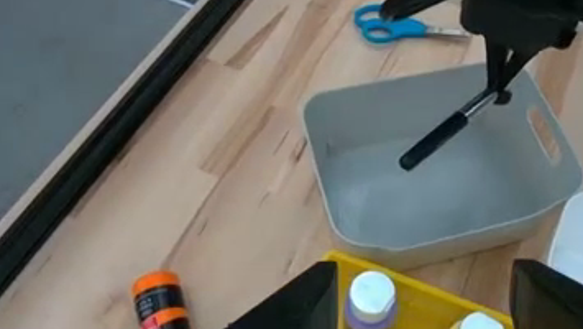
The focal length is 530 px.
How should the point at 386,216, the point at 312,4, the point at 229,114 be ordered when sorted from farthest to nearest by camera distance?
1. the point at 312,4
2. the point at 229,114
3. the point at 386,216

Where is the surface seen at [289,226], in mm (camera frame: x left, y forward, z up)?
(0, 456, -52)

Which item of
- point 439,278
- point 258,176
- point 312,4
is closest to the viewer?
point 439,278

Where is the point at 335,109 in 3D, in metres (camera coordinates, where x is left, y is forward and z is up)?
(-0.038, 0.445, 0.045)

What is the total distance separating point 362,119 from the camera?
0.46 meters

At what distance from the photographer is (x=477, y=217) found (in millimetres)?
438

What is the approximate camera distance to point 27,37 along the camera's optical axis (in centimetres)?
192.8

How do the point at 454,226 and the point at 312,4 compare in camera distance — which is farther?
the point at 312,4

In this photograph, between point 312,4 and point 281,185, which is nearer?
point 281,185

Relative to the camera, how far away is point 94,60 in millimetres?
1843

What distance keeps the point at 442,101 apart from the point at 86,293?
331 millimetres

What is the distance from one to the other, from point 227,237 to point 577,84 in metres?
0.38

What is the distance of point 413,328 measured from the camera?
1.282 ft

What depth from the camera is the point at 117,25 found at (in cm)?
193.5

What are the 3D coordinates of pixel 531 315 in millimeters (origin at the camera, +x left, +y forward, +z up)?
(-42, 87, -26)

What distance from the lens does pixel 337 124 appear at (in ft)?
1.51

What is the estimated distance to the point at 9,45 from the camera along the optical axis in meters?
1.91

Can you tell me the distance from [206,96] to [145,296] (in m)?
0.22

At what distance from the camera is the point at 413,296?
367 millimetres

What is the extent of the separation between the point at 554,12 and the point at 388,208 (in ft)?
0.78

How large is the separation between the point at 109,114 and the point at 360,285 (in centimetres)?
31.5

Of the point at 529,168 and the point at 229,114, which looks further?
the point at 229,114

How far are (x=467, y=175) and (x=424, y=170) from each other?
0.04 meters
